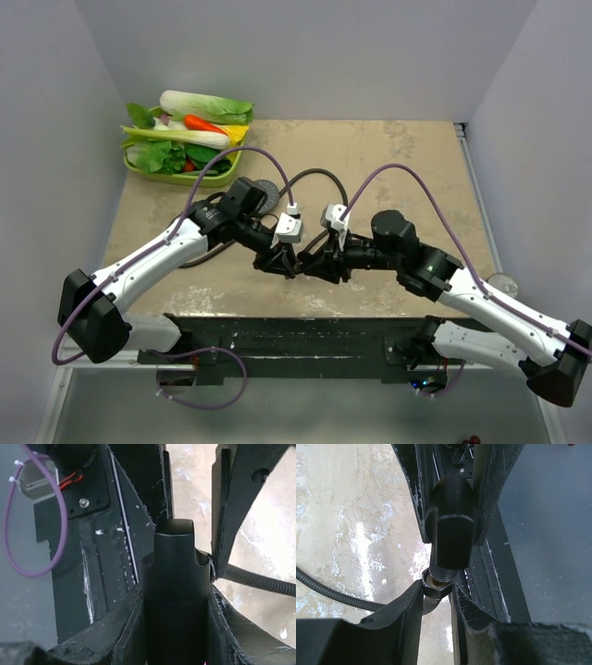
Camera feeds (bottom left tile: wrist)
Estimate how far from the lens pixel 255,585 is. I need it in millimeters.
About 359 mm from the camera.
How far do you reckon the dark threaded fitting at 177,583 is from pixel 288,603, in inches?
Somewhere around 11.0 in.
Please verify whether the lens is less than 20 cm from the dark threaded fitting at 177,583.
yes
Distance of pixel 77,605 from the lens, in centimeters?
41.5 cm from the camera.
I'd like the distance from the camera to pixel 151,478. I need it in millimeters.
Maybe 136 mm.
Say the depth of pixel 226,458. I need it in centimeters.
That's 14.0 cm.
